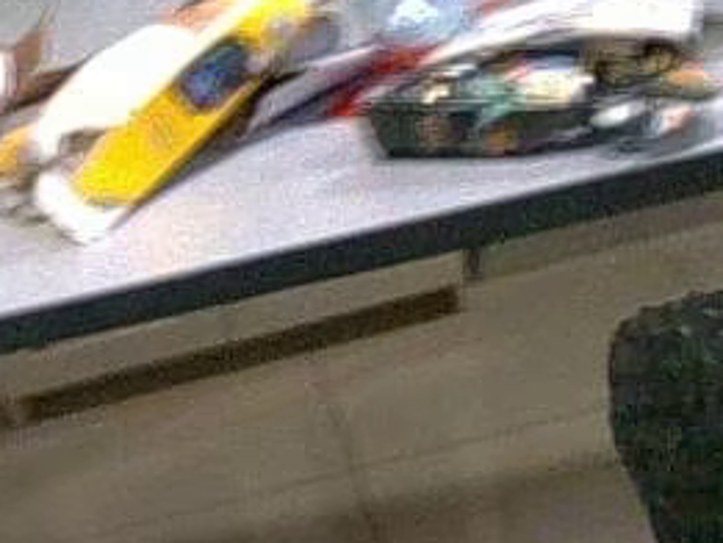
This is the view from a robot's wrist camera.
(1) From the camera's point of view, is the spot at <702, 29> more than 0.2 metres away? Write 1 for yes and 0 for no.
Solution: 1
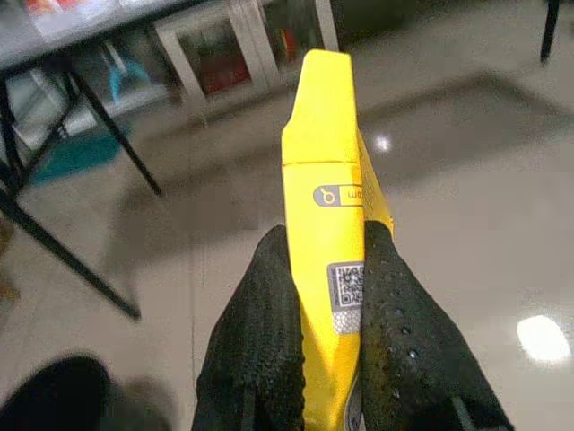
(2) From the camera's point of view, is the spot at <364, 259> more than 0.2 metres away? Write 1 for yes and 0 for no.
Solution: 0
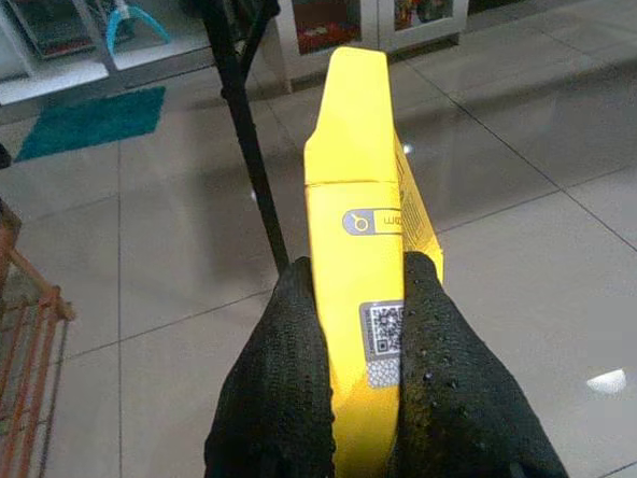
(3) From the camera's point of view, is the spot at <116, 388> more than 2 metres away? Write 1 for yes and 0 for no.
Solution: 0
